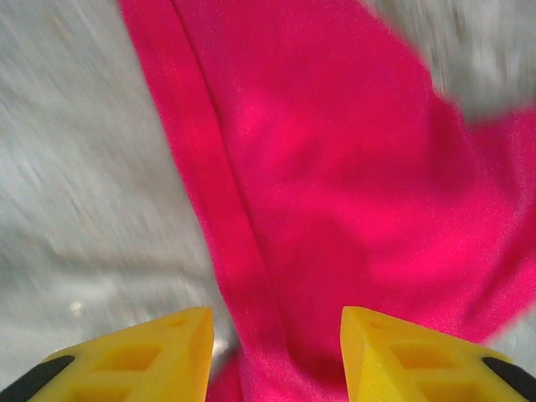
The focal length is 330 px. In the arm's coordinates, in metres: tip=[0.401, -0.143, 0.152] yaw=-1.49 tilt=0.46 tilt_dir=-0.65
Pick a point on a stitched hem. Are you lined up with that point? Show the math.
Stitched hem: at (210, 193)
Going straight down, the gripper lands at: (213, 234)
Gap right in the picture ≈ -0.002 m
Gap up in the picture ≈ 0.027 m
Picture right, in the arm's axes = (cos(yaw), sin(yaw)) = (cos(-1.49), sin(-1.49)) = (0.081, -0.997)
Picture up, in the arm's axes = (-sin(yaw), cos(yaw)) = (0.997, 0.081)
Move = gap right · picture right + gap up · picture up = -0.002 · (0.081, -0.997) + 0.027 · (0.997, 0.081) = (0.027, 0.004) m
Goal = tip + move = (0.401, -0.143) + (0.027, 0.004) = (0.428, -0.139) m
Length of the move = √(0.027² + 0.004²) = 0.027 m
Lined up (within 0.02 m)? 0.027 ≥ 0.02, so no
